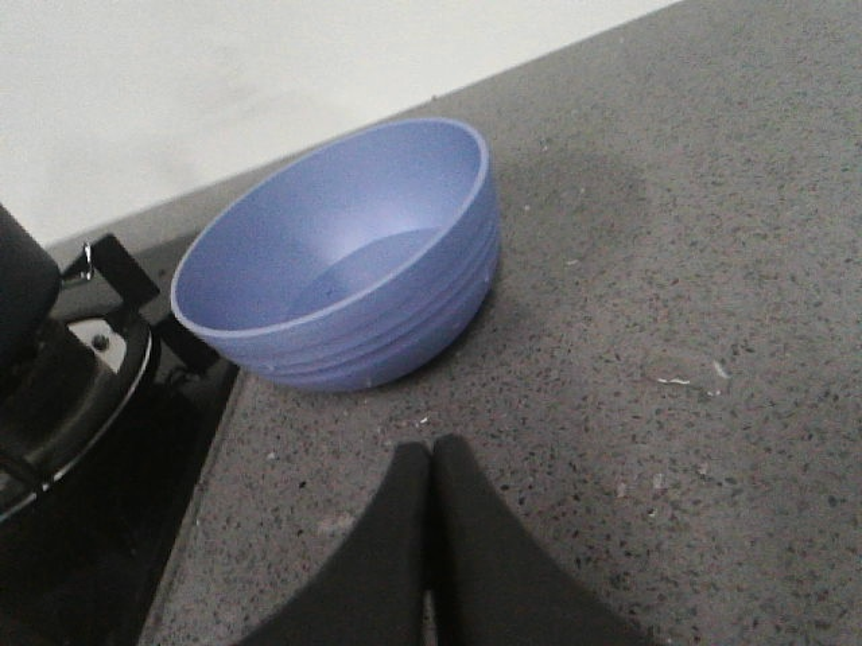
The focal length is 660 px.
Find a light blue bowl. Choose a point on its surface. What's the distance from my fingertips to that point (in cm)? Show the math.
Where the fingertips would meet: at (440, 487), depth ≈ 11.7 cm
Light blue bowl: at (352, 265), depth ≈ 34.9 cm
Forward = object depth - fingertip depth = 34.9 - 11.7 = 23.2 cm
Right of the fingertips ≈ -4.5 cm
Down from the fingertips ≈ -5.5 cm
Distance = √(forward² + right² + down²) = √(23.2² + (-4.5)² + (-5.5)²) = 24.3 cm
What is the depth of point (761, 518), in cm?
19.1
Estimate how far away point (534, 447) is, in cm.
24.0
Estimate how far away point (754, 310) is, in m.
0.248
